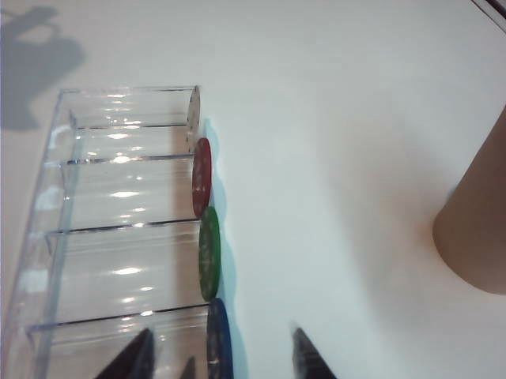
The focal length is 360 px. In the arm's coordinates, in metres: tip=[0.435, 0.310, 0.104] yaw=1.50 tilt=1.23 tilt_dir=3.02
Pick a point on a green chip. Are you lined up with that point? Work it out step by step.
Green chip: at (209, 245)
Spot straight below the gripper: (218, 351)
Error right in the picture ≈ -0.006 m
Error up in the picture ≈ 0.040 m
Picture right, in the arm's axes = (cos(yaw), sin(yaw)) = (cos(1.50), sin(1.50)) = (0.071, 0.997)
Picture up, in the arm's axes = (-sin(yaw), cos(yaw)) = (-0.997, 0.071)
Move = error right × picture right + error up × picture up = -0.006 × (0.071, 0.997) + 0.040 × (-0.997, 0.071) = (-0.040, -0.003) m
New position = tip + move = (0.435, 0.310) + (-0.040, -0.003) = (0.395, 0.307) m
Distance to move = √((-0.040)² + (-0.003)²) = 0.040 m
Lined up (within 0.02 m)? 0.040 ≥ 0.02, so no
